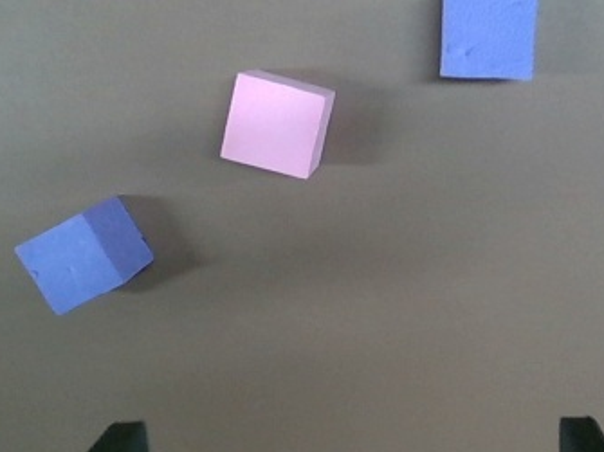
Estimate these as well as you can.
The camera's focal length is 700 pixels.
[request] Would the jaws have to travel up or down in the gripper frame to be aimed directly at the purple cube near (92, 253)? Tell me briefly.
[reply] The gripper should go down.
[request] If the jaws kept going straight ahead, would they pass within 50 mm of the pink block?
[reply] no
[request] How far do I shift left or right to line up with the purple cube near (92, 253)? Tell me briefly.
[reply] About 206 mm to the left, I think.
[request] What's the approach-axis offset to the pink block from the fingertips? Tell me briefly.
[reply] 317 mm more.
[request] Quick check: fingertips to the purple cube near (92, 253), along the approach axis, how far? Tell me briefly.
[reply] 329 mm in the pointing direction.
